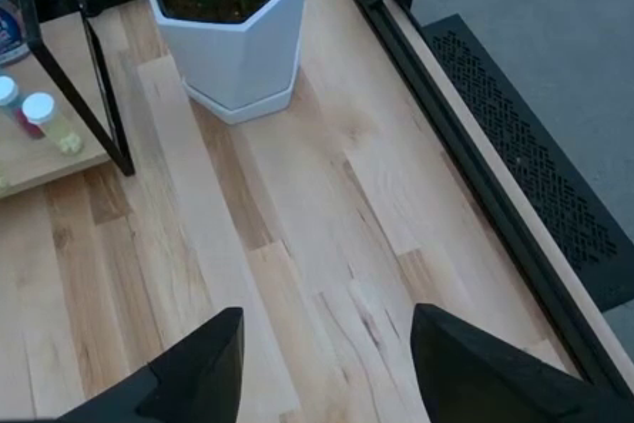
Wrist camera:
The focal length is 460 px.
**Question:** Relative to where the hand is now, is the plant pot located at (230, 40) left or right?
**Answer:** Left.

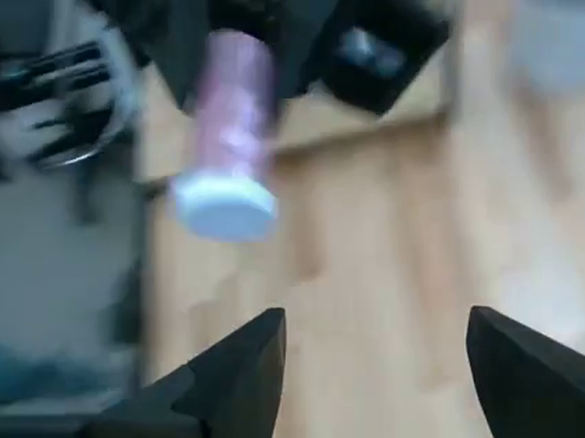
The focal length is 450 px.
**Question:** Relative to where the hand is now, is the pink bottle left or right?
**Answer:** Left.

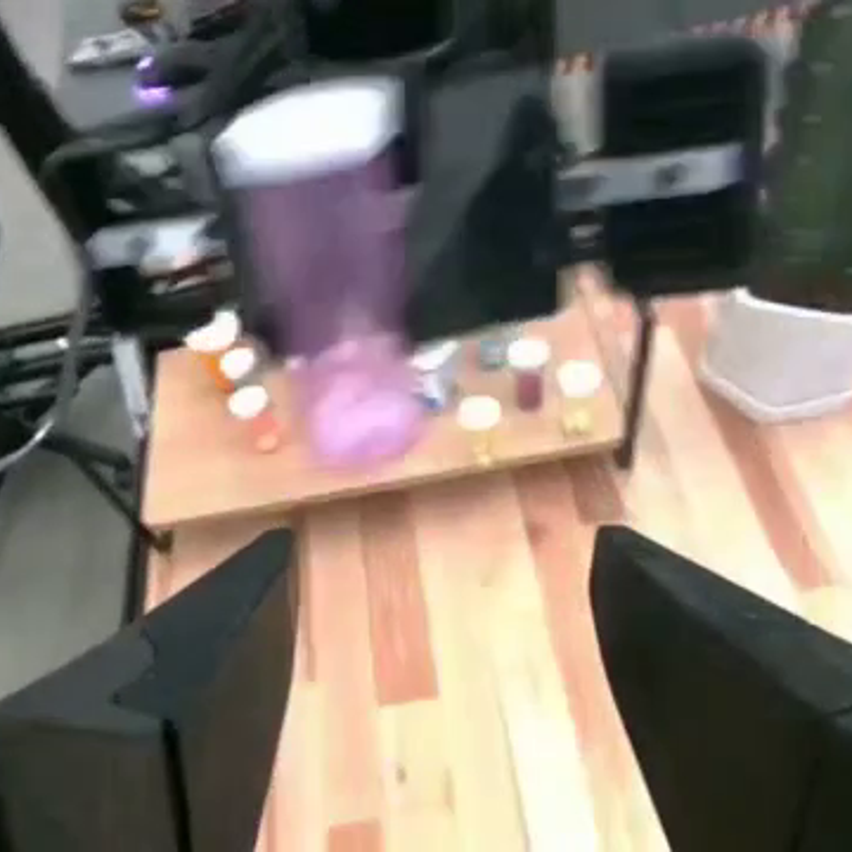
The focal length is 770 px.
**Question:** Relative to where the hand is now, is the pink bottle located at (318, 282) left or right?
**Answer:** Left.

